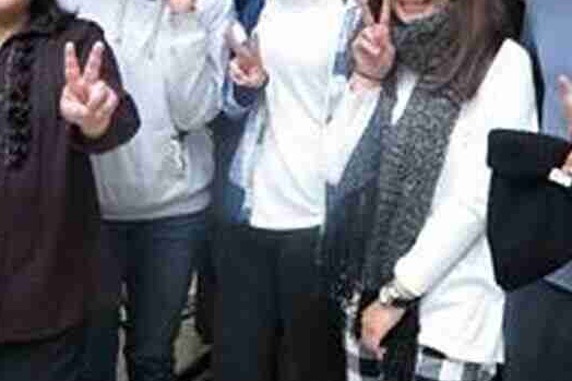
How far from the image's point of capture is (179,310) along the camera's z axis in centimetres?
244

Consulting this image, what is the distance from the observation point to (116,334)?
243 cm

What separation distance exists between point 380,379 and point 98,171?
0.68m

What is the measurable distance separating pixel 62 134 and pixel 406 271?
25.2 inches

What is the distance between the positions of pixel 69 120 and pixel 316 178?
536mm

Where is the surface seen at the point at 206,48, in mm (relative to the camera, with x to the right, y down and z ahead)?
(-159, -287, 2233)

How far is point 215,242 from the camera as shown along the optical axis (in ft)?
7.80

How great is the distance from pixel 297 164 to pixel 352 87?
206 millimetres

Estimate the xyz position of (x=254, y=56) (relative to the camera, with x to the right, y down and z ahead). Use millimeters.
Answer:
(-61, -267, 2203)

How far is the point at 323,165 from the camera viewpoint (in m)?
2.20

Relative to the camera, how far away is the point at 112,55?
212 cm

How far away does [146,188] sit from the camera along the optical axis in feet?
7.45

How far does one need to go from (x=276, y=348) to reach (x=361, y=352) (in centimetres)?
28

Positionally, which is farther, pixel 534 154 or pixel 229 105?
pixel 229 105

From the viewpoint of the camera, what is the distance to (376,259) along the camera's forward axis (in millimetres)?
2040

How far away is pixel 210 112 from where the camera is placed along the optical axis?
228 cm

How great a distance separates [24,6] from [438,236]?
84 cm

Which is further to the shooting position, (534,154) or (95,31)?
(95,31)

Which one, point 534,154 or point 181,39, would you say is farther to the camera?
point 181,39

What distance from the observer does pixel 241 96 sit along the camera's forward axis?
2274mm

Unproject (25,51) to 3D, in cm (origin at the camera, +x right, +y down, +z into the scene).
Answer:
(-47, -25, 195)
